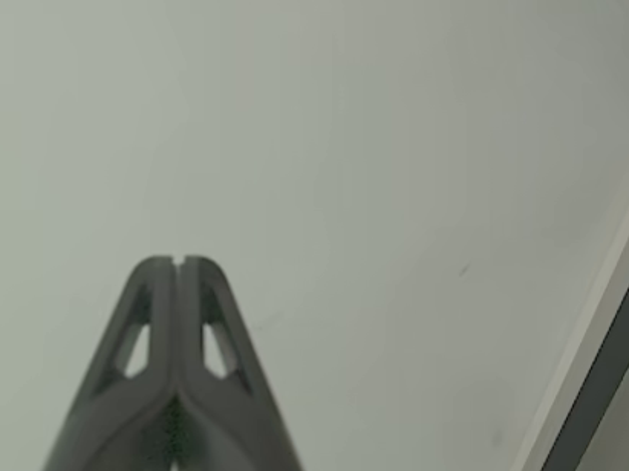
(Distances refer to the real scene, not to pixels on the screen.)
### What is the Euclidean distance between the point at (x=620, y=150) and the point at (x=270, y=237)?
29.7 cm.

### The point at (x=95, y=201) closer than the point at (x=563, y=222)?
Yes.

### How much larger is the depth of the point at (x=372, y=438) than that of the point at (x=270, y=237)?
14.1 cm.

### The point at (x=620, y=150) — depth?
65.6 cm.

### What is the distance between the point at (x=372, y=438) and the point at (x=25, y=274), measured point to point?
38.4 cm.

### What depth would a depth sensor at the camera report for the point at (x=25, y=274)?
59.2 cm.

